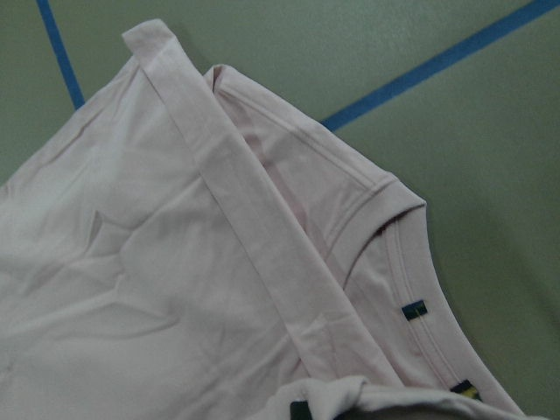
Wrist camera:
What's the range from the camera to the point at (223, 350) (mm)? I'd estimate 250 millimeters.
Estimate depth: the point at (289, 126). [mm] It's about 255 millimeters away.
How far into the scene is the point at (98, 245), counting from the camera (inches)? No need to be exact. 11 inches from the camera.
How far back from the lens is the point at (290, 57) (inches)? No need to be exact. Close to 10 inches.
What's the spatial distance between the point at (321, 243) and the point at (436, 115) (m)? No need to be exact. Looks like 0.10 meters.
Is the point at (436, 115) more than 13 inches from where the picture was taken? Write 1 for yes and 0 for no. 0
